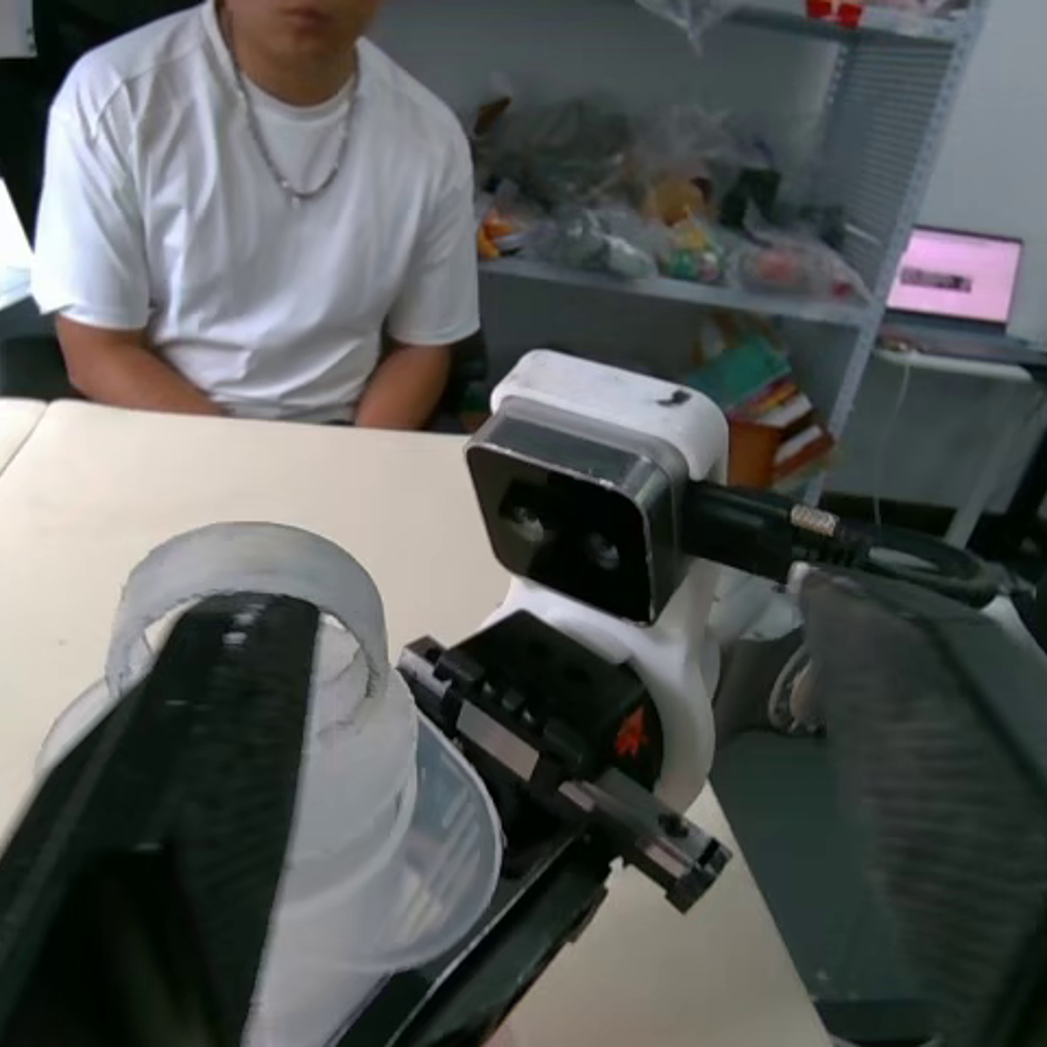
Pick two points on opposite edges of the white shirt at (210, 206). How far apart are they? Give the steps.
True size ~ 46.5 cm
Edges: (44, 187), (473, 237)
Size in pixels = sqrt((473 - 44)**2 + (237 - 187)**2) = 432 px
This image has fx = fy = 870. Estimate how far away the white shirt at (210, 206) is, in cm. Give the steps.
Distance = focal length * true size / size in pixels = 870 * 46.5 / 432 = 93.6 cm
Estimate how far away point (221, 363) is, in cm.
94.8
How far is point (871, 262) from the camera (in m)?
1.511
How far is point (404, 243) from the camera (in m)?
0.979
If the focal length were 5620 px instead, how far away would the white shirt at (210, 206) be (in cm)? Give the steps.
Distance = focal length * true size / size in pixels = 5620 * 46.5 / 432 = 604.9 cm
